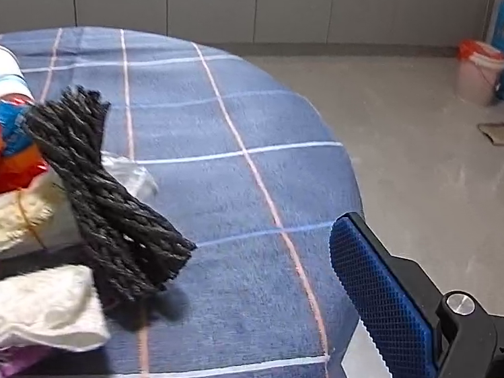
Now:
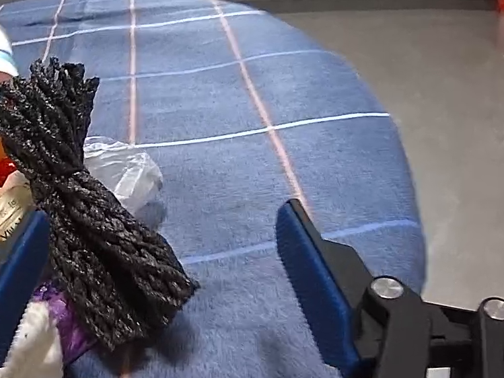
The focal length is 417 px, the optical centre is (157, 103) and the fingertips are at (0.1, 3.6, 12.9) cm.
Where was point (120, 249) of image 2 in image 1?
[136, 222]
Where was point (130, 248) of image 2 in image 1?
[144, 221]
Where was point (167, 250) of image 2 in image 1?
[170, 226]
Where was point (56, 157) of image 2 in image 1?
[85, 158]
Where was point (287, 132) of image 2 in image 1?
[259, 154]
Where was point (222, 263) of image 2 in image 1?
[211, 248]
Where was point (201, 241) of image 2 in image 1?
[193, 233]
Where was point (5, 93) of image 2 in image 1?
[39, 111]
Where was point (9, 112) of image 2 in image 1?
[44, 125]
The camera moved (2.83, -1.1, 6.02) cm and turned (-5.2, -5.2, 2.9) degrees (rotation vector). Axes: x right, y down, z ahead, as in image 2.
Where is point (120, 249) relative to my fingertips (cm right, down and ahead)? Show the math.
Match in image 1: (136, 222)
Lens distortion: small
With the camera's turn undone = (136, 222) rotated by (5.2, 5.2, -2.9) degrees = (179, 182)
Parallax in y = 182 − 249 = -67 px
Pixels from centre = 182 − 103 = 79 px
Depth = (focal length × move down − pixels from centre × move ahead) / parallax = (417 × (-1.1) − 79 × 6.02) / (-67) = (-458.7 − 475.58) / (-67) = -934.28 / (-67) = 13.9 cm
Right of the camera ≈ -1.3 cm
Down from the camera ≈ 5.1 cm
Offset = (right, down, depth) − fingertips = (-1.3, 5.1, 13.9) − (0.1, 3.6, 12.9) = (-1.4, 1.5, 1.0) cm
Is that point where the fingertips would close? maybe
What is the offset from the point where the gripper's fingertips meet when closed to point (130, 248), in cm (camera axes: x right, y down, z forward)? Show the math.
Match in image 1: (144, 221)
Lens distortion: small
With the camera's turn undone = (144, 221) rotated by (5.2, 5.2, -2.9) degrees = (187, 181)
Parallax in y = 181 − 248 = -67 px
Pixels from centre = 181 − 103 = 78 px
Depth = (focal length × move down − pixels from centre × move ahead) / parallax = (417 × (-1.1) − 78 × 6.02) / (-67) = (-458.7 − 469.56) / (-67) = -928.26 / (-67) = 13.9 cm
Right of the camera ≈ -0.9 cm
Down from the camera ≈ 5.1 cm
Offset = (right, down, depth) − fingertips = (-0.9, 5.1, 13.9) − (0.1, 3.6, 12.9) = (-1.0, 1.5, 1.0) cm
Is that point where the fingertips would close? maybe
